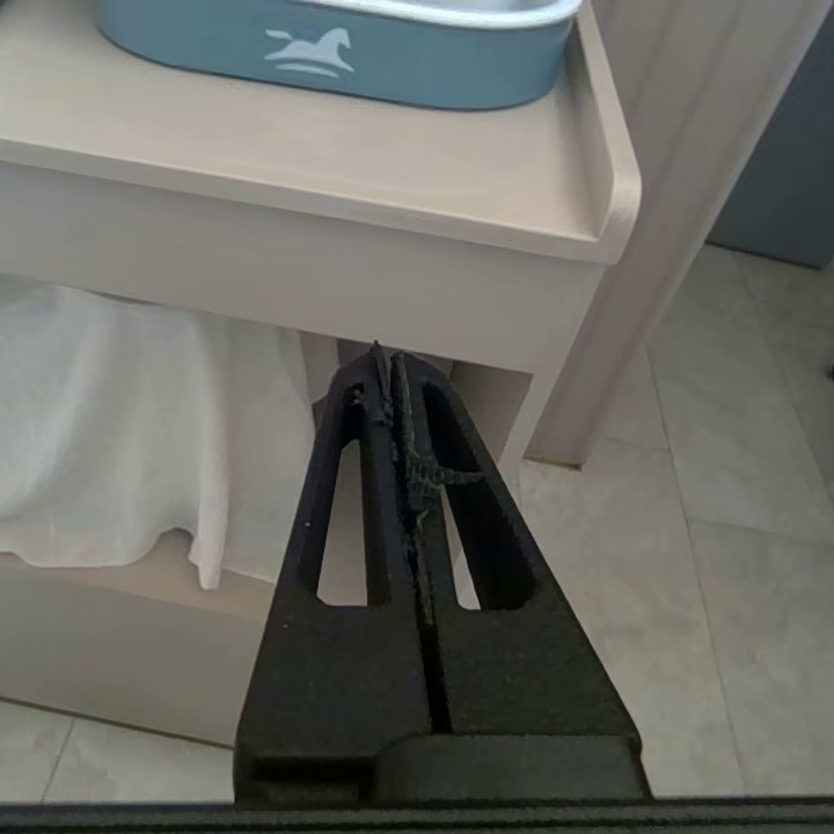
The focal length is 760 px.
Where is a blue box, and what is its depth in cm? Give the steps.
Location: (433, 53)
Endpoints: (138, 55), (562, 55)
Size in the image = 562 − 138 = 424 px
Physical size ≈ 27.7 cm
Distance from the camera = focal length × physical size ÷ size in the image = 760 × 27.7 ÷ 424 = 49.7 cm
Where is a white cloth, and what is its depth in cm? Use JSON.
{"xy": [48, 421], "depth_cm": 70.8}
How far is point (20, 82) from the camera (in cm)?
46.0
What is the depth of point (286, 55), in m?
0.475
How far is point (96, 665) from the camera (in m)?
0.919
